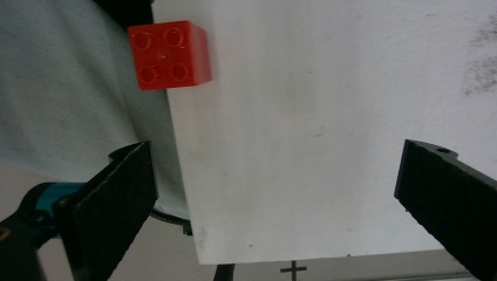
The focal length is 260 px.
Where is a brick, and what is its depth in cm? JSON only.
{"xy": [170, 55], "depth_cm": 12.5}
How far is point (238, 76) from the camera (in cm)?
16.4
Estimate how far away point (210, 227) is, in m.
0.190
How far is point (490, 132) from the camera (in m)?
0.175
